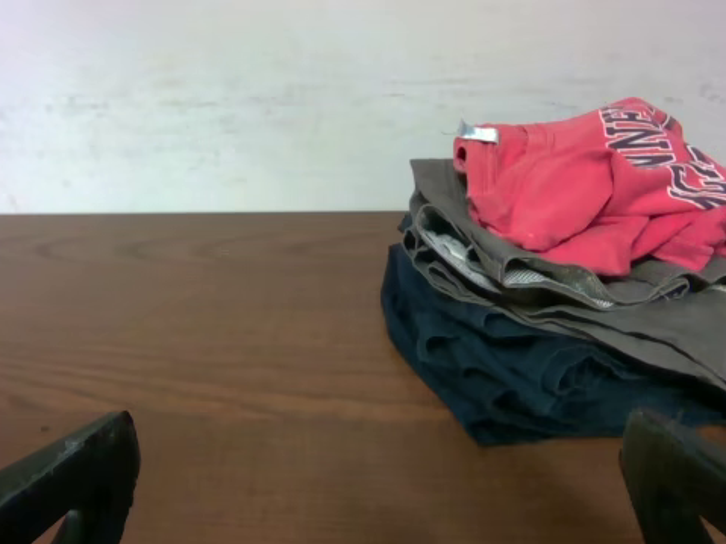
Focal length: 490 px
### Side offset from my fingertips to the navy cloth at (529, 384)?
right 9.3 centimetres

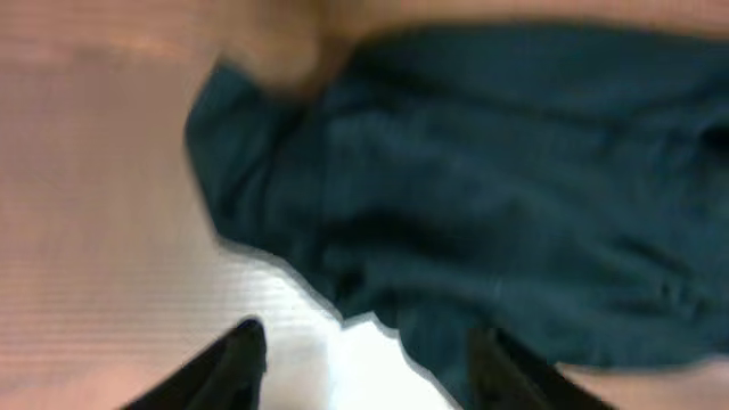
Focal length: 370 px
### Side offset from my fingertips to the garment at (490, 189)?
right 7.1 centimetres

